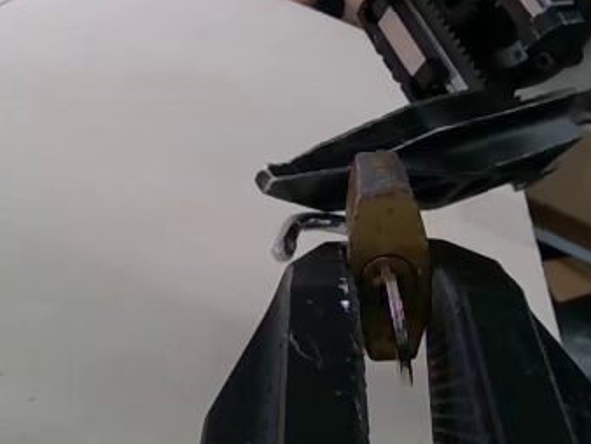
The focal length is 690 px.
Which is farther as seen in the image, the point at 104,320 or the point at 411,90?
the point at 104,320

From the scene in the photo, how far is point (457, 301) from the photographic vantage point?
7.7 cm

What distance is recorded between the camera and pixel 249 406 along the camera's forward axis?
0.224ft

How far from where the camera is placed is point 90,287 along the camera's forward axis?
0.282 metres

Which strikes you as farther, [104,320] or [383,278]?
[104,320]

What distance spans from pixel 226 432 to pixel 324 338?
14mm

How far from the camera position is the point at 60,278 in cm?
28.0

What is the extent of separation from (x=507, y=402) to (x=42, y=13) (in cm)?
45.8

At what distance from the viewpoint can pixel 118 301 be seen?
0.282m

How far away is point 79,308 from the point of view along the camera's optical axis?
272 millimetres

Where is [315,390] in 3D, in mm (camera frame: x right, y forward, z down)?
(2, 66, 16)

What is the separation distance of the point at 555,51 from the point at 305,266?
9.0cm

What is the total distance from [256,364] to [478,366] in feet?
0.075

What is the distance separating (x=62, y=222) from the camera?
30.6cm

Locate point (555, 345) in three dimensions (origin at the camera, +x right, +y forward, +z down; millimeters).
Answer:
(28, 72, 13)

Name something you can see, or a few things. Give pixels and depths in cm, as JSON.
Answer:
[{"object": "thin metal blade", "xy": [397, 317], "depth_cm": 8.8}]

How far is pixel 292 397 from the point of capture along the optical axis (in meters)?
0.066
